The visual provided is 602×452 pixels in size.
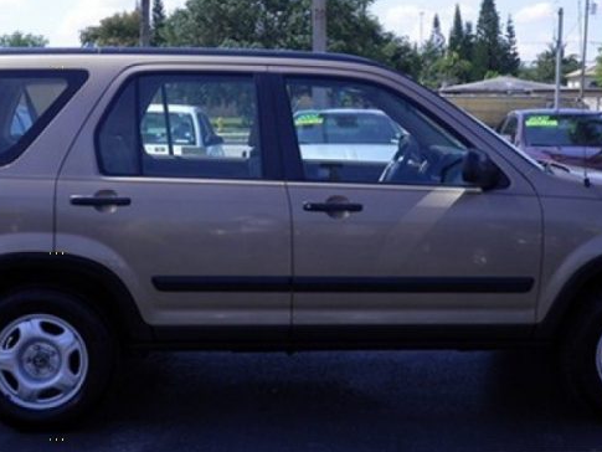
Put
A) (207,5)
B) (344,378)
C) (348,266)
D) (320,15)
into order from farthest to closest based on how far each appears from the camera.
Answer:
(207,5)
(320,15)
(344,378)
(348,266)

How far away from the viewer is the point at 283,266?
4308 mm

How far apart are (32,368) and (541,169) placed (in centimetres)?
274

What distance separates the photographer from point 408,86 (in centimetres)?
446

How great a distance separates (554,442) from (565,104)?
4677 centimetres

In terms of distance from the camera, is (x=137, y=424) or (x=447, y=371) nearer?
(x=137, y=424)

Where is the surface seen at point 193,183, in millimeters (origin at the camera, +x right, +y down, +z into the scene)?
(-525, -209, 4290)

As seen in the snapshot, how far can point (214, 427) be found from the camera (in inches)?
181

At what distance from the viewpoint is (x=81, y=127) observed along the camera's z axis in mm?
4312

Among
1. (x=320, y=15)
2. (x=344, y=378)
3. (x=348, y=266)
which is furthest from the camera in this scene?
(x=320, y=15)

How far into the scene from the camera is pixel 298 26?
117 feet

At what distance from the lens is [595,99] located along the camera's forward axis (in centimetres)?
6618

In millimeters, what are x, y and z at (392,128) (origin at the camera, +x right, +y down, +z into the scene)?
(494, -524, 4738)

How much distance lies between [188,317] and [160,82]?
3.88ft

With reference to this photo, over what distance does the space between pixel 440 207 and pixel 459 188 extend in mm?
153

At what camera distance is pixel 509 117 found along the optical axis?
40.7ft

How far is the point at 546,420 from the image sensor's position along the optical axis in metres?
4.68

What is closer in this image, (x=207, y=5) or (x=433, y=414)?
(x=433, y=414)

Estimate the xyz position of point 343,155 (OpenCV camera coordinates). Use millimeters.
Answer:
(226, -375, 4716)

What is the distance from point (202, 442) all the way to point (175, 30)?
3494 cm

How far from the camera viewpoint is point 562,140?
1096 centimetres

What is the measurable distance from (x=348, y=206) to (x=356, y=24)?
112ft
